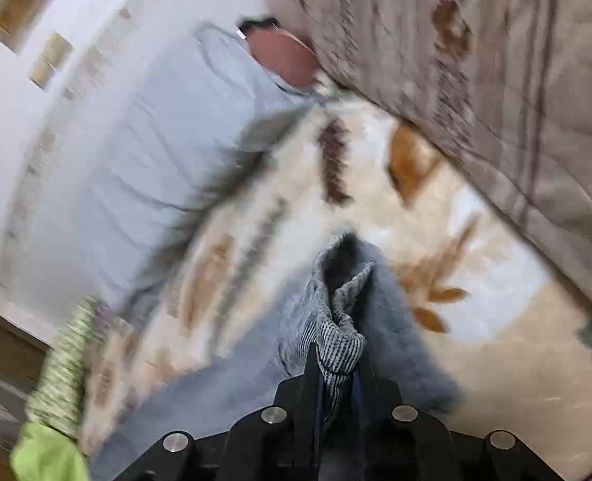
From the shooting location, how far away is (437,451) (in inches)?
2.13

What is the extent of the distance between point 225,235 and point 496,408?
48.1cm

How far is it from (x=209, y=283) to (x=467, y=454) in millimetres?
463

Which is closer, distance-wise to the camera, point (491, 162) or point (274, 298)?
point (491, 162)

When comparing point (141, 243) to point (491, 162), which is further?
point (141, 243)

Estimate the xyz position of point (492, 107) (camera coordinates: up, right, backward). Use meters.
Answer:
(0.084, 0.115, -0.157)

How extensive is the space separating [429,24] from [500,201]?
0.507ft

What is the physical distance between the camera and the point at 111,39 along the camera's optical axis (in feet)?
2.32

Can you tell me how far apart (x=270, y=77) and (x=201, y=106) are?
0.14m

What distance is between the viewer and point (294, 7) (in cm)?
59.0

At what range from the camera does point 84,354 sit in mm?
785

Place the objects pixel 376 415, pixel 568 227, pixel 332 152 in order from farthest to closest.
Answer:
1. pixel 332 152
2. pixel 568 227
3. pixel 376 415

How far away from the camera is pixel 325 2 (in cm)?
41.3

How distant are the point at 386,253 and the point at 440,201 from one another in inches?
2.37

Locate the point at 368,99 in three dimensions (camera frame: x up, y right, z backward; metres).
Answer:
(0.202, 0.098, -0.419)

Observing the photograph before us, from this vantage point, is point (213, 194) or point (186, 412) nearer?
point (186, 412)

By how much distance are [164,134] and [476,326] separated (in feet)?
2.06

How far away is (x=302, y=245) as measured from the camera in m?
0.35

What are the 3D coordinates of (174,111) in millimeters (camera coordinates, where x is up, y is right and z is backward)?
(263, -249, -584)

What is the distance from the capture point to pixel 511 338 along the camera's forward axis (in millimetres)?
138

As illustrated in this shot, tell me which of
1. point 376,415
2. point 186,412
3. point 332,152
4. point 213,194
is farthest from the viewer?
point 213,194

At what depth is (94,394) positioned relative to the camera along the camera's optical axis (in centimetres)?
69.3

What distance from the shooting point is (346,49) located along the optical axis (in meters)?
0.41
